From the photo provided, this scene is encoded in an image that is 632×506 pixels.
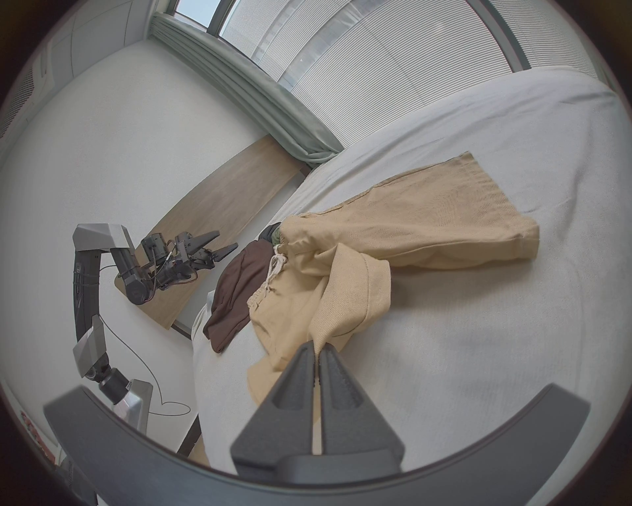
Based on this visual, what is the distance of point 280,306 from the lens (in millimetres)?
273

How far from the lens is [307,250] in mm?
233

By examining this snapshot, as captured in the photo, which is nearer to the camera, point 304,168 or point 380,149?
point 380,149

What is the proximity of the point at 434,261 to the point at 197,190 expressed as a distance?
44.48 inches

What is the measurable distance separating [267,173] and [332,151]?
506 mm

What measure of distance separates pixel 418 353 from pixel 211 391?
1.274 feet

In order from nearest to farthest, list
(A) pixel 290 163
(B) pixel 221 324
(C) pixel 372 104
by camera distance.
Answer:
(B) pixel 221 324 → (C) pixel 372 104 → (A) pixel 290 163

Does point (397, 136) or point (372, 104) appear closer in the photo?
point (397, 136)

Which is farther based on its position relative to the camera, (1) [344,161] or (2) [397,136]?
(1) [344,161]

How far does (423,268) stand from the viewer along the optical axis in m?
0.157

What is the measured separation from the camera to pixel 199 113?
87.6 centimetres

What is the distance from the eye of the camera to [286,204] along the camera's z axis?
0.990 metres

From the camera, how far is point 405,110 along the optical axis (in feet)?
2.584

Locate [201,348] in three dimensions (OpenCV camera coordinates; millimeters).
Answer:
(-377, 312, 453)

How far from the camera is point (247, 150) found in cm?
104.3

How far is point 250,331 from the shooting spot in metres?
0.319

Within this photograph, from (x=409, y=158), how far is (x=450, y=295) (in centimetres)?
33.9

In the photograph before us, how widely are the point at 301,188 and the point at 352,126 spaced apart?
0.608m

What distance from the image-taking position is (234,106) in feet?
3.407

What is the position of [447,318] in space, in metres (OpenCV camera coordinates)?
(0.107, 0.053, 0.111)

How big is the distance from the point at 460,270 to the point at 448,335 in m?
0.060

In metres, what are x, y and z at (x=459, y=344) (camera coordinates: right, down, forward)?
(0.106, 0.067, 0.093)

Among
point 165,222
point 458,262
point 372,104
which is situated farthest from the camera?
point 372,104
